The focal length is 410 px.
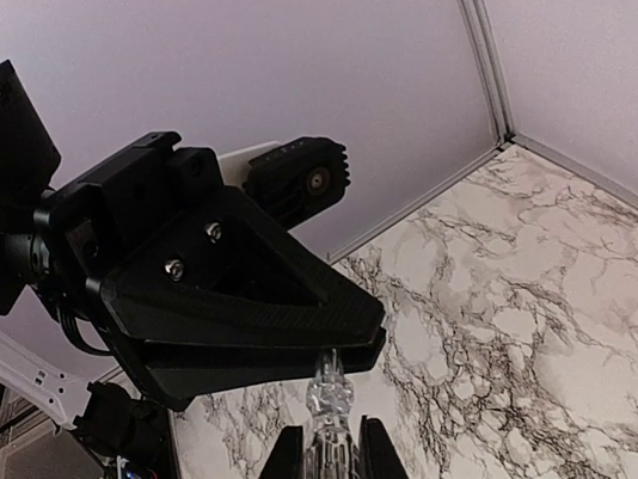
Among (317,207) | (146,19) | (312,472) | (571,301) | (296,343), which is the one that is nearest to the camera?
(312,472)

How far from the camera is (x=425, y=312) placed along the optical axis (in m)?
0.50

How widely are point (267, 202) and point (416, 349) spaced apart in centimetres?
34.6

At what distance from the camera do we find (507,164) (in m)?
0.62

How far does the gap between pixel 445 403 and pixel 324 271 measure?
0.35 m

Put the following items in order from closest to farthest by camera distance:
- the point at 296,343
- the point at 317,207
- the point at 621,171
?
the point at 296,343, the point at 317,207, the point at 621,171

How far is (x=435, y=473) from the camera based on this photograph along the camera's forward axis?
0.35m

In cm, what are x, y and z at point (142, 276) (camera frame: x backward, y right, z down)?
(-12.0, -5.5, 1.2)

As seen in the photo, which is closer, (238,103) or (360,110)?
(238,103)

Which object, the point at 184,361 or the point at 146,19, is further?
the point at 146,19

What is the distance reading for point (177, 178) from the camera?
139mm

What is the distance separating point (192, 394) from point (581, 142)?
63.7 cm

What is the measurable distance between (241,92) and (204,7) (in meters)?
0.13

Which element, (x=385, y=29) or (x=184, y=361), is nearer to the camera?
(x=184, y=361)

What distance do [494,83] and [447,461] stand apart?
23.61 inches

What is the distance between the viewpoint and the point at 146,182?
0.436 feet

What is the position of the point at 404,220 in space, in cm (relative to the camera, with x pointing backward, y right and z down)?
(-64.0, 13.4, -3.0)

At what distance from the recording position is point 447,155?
27.85 inches

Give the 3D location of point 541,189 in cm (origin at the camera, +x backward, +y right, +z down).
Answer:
(-55.1, 33.2, -7.4)

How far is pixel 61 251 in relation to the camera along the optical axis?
0.387 ft

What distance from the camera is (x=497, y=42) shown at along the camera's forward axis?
0.59 metres

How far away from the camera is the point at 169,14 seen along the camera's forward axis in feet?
1.49

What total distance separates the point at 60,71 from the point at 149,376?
0.49 meters
